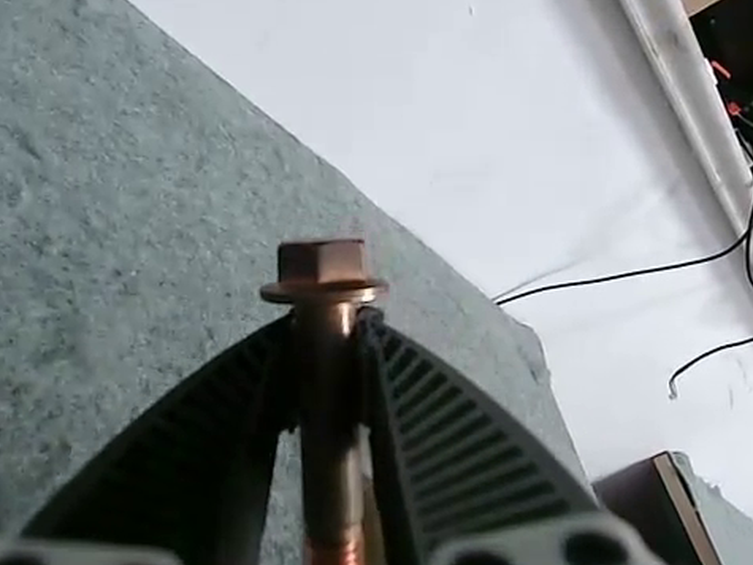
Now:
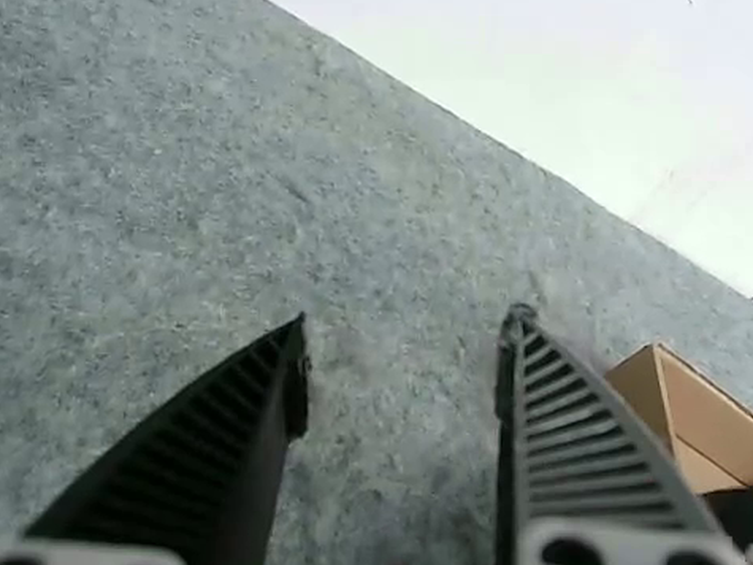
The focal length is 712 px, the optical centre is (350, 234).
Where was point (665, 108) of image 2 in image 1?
[436, 113]
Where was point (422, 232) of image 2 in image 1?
[180, 209]
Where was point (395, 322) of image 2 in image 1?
[134, 309]
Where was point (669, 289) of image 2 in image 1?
[423, 287]
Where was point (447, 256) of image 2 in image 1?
[206, 237]
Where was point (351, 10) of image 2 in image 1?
out of view
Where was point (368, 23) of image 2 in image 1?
out of view
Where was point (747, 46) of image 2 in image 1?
[513, 66]
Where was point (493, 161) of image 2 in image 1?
[269, 142]
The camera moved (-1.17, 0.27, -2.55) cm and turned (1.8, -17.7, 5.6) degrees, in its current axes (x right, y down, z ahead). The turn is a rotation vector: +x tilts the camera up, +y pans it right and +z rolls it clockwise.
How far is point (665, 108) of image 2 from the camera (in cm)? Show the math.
Match in image 1: (436, 113)
Lens distortion: small
With the camera's turn undone = (436, 113) rotated by (-1.8, 17.7, -5.6) degrees = (661, 107)
Disparity in x = 661 - 665 = -4 px, too small to triangulate
Estimated depth ≈ 50.7 cm
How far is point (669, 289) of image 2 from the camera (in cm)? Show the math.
Match in image 1: (423, 287)
Lens distortion: small
With the camera's turn undone = (423, 287) rotated by (-1.8, 17.7, -5.6) degrees = (667, 296)
Disparity in y = 296 - 289 = 7 px, too small to triangulate
Estimated depth ≈ 53.3 cm
